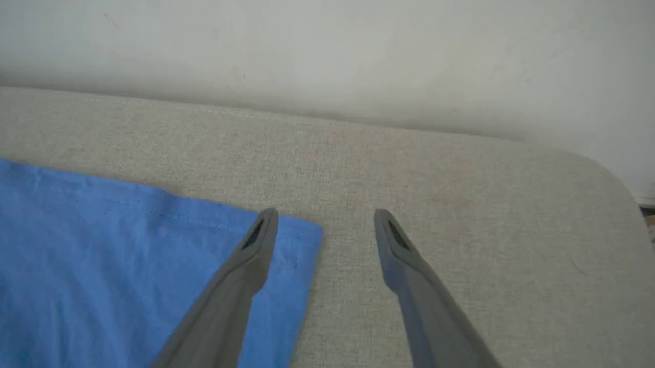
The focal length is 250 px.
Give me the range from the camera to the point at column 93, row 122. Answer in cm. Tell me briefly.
The point at column 93, row 122 appears at a camera distance of 19.9 cm.
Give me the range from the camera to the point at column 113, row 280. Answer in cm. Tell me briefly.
The point at column 113, row 280 appears at a camera distance of 15.2 cm.
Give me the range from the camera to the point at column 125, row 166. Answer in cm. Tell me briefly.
The point at column 125, row 166 appears at a camera distance of 18.2 cm.
